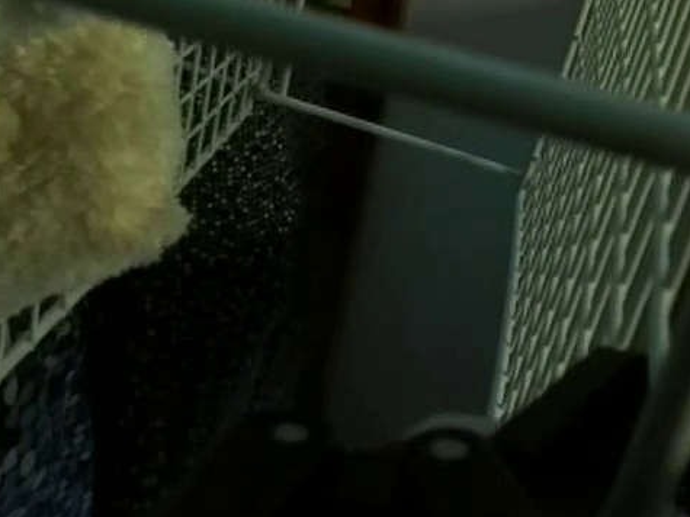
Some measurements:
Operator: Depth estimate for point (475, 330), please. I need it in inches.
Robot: roughly 61.2 in
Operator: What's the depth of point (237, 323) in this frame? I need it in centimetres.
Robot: roughly 98.2 cm
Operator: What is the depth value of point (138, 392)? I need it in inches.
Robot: roughly 40.4 in
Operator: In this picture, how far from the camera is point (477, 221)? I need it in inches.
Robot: roughly 58.4 in
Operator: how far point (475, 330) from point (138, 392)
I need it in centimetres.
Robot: roughly 65.7 cm
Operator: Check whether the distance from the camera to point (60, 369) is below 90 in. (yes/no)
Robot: yes
